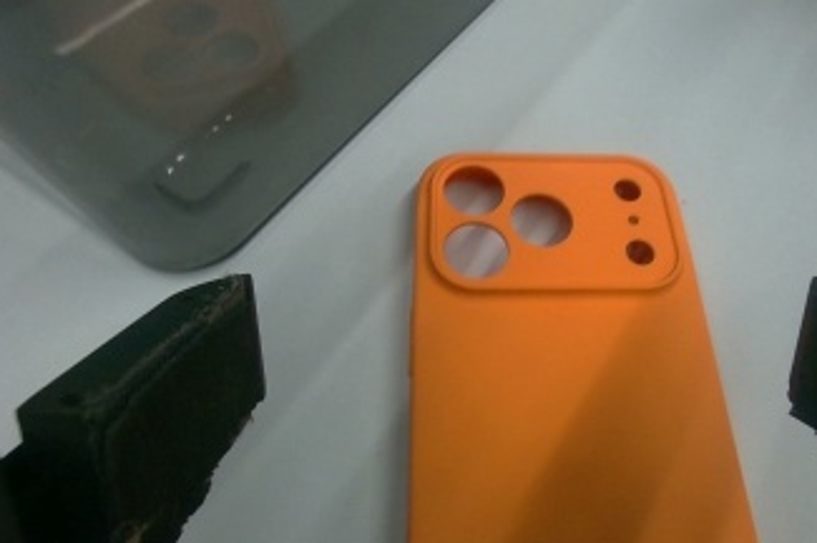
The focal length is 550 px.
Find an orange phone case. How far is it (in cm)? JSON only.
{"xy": [576, 466], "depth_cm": 12.2}
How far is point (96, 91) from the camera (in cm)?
18.0
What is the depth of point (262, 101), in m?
0.18
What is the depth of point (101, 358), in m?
0.06
